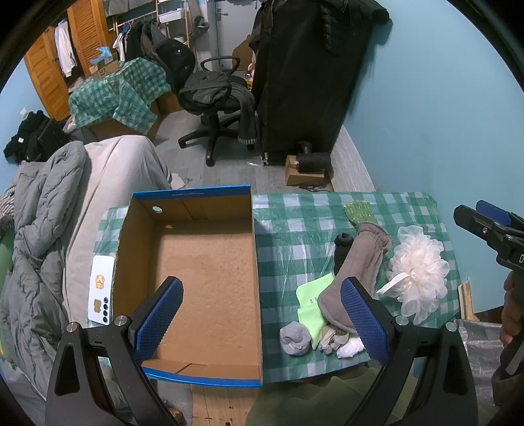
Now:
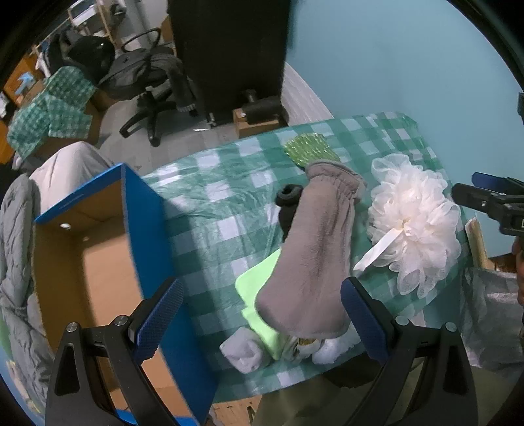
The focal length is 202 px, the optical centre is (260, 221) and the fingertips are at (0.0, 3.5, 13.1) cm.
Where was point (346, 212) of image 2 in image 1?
[378, 257]
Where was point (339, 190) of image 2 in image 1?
[376, 242]
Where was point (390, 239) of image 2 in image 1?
[401, 277]
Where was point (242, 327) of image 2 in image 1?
[295, 321]
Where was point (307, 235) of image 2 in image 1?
[356, 264]
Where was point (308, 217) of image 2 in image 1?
[359, 254]
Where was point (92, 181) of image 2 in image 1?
[218, 187]
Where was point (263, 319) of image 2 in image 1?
[322, 310]
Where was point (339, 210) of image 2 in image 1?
[374, 255]
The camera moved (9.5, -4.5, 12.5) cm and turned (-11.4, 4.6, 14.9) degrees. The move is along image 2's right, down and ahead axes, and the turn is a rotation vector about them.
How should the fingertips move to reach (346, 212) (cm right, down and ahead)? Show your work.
In image 1: (378, 257)
Lens distortion: too large to triangulate
Depth by eye ≈ 22.7 cm
Right of the camera ≈ 10.4 cm
Down from the camera ≈ -1.0 cm
Offset = (right, down, depth) − fingertips = (10.4, -1.0, 22.7) − (0.0, 3.5, 13.1) = (10.4, -4.5, 9.6) cm
Is that point where the fingertips would close? no
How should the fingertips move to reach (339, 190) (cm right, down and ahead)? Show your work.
In image 1: (376, 242)
Lens distortion: too large to triangulate
Depth by eye ≈ 22.2 cm
Right of the camera ≈ 9.2 cm
Down from the camera ≈ -3.6 cm
Offset = (right, down, depth) − fingertips = (9.2, -3.6, 22.2) − (0.0, 3.5, 13.1) = (9.2, -7.1, 9.1) cm
Is that point where the fingertips would close? no
